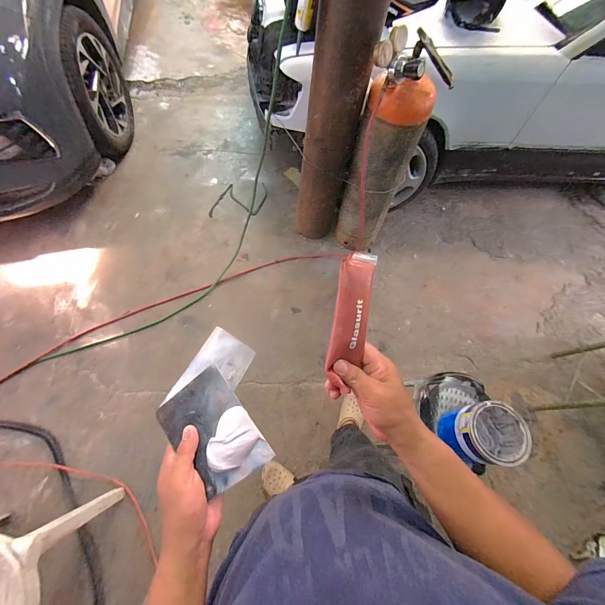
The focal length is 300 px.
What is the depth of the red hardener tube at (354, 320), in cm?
35.6
